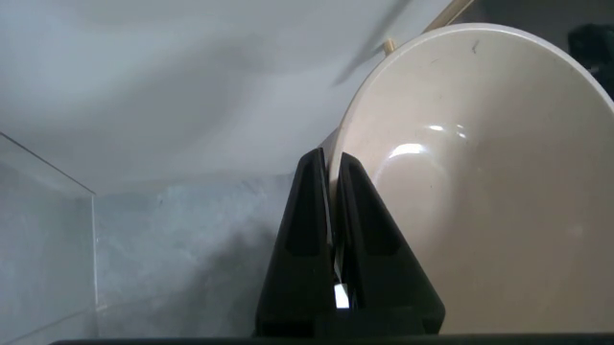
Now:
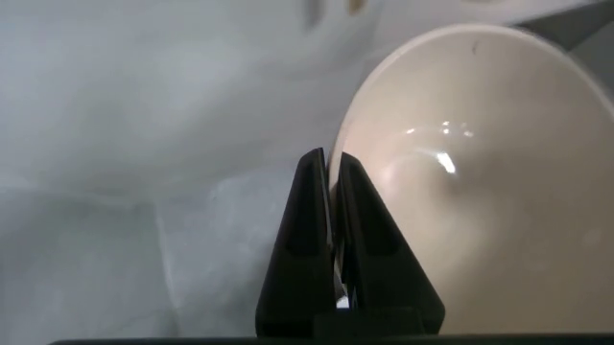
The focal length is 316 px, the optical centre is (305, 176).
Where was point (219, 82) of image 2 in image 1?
[255, 106]
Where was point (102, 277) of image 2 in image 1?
[43, 269]
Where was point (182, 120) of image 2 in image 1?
[203, 127]
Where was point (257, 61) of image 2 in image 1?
[290, 97]
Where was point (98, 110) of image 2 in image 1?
[154, 108]
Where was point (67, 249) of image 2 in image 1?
[19, 234]
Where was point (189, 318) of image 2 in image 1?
[114, 323]
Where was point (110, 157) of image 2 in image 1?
[117, 147]
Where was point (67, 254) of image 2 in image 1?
[19, 240]
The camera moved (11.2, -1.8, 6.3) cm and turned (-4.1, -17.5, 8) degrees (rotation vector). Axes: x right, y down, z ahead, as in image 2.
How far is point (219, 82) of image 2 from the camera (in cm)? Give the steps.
In image 1: (255, 106)
Lens distortion: small
Without the rotation = (255, 106) rotated by (4.1, 17.5, -8) degrees = (341, 83)
Disparity in x = 341 - 219 = 122 px
Pixels from centre = 341 - 305 = 36 px
Depth = (focal length · move right - pixels from centre · move ahead) / disparity = (316 · 11.2 - 36 · 6.3) / 122 = (3539.2 - 226.8) / 122 = 3312.4 / 122 = 27.2 cm
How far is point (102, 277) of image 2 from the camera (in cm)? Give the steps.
In image 1: (43, 269)
Lens distortion: small
Without the rotation = (43, 269) rotated by (4.1, 17.5, -8) degrees = (190, 255)
Disparity in x = 190 - 102 = 88 px
Pixels from centre = 190 - 305 = -115 px
Depth = (focal length · move right - pixels from centre · move ahead) / disparity = (316 · 11.2 - (-115) · 6.3) / 88 = (3539.2 - (-724.5)) / 88 = 4263.7 / 88 = 48.5 cm
